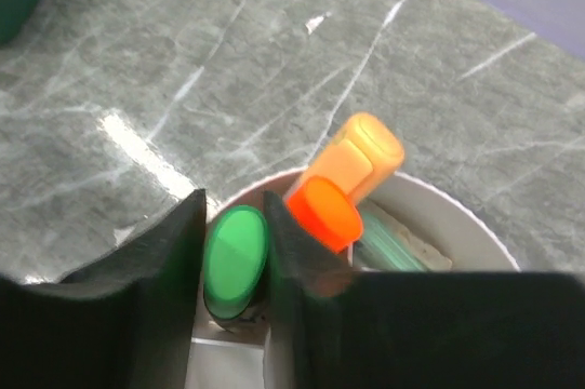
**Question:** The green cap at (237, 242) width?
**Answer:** Looks like 0.7 inches.

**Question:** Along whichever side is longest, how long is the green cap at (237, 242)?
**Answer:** Best guess, 1.3 inches.

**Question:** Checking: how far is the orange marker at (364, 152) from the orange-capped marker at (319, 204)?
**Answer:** Roughly 0.9 inches in a straight line.

